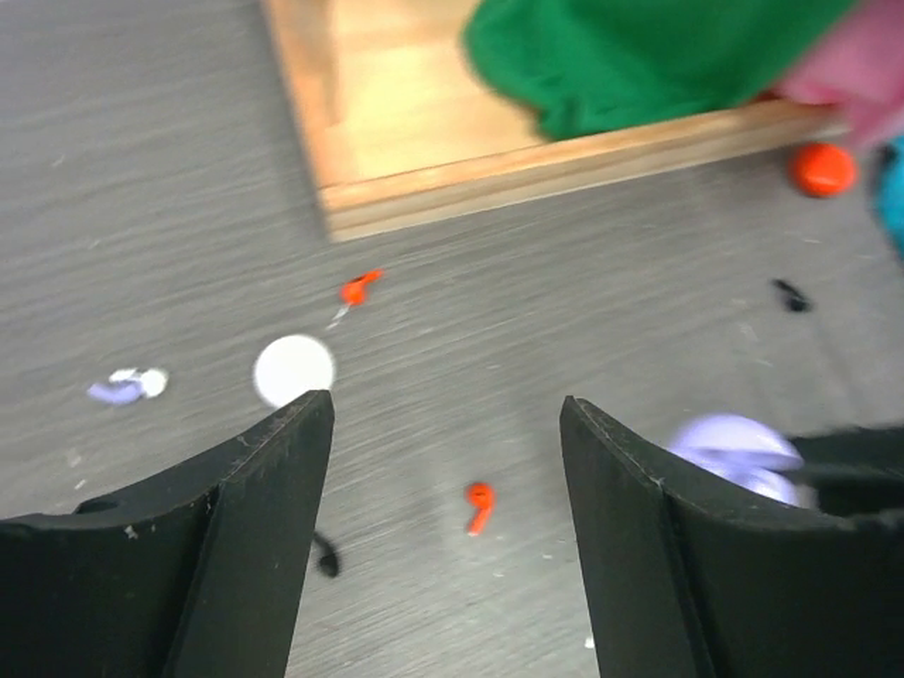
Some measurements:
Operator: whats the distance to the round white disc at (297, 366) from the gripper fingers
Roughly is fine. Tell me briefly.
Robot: The round white disc at (297, 366) lies roughly 9 in from the fingertips.
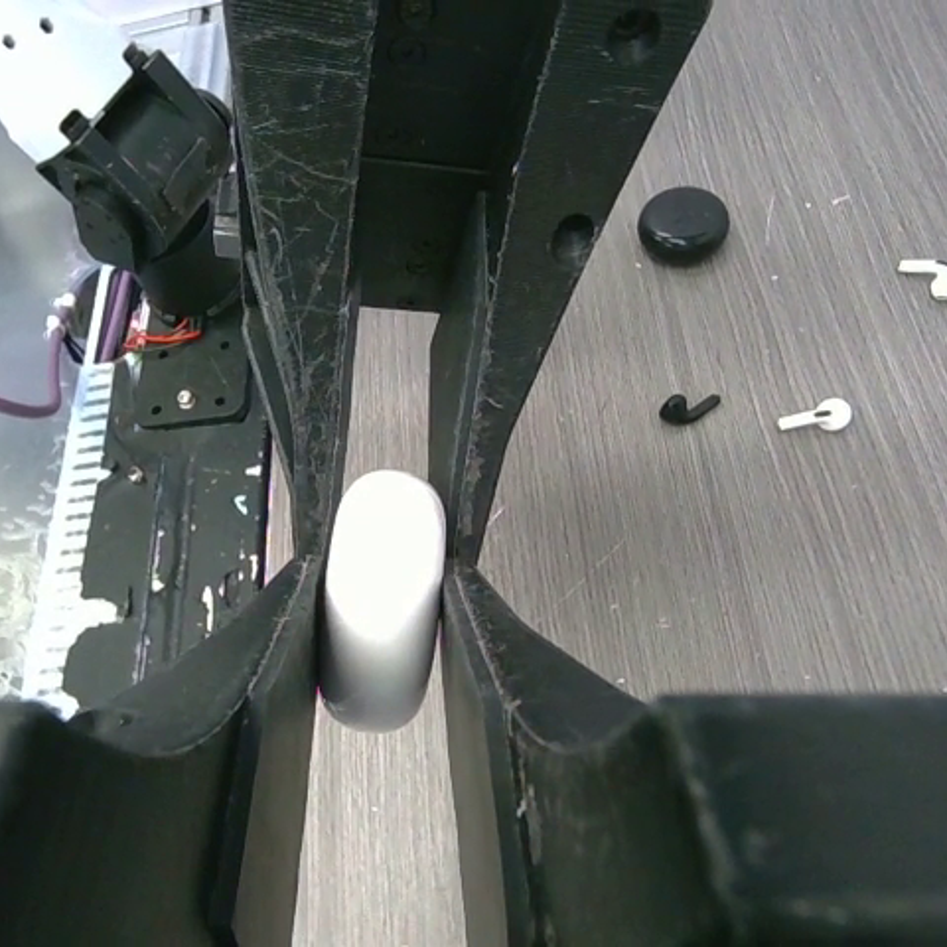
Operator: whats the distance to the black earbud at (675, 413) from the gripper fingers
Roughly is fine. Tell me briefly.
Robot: The black earbud at (675, 413) lies roughly 11 in from the fingertips.
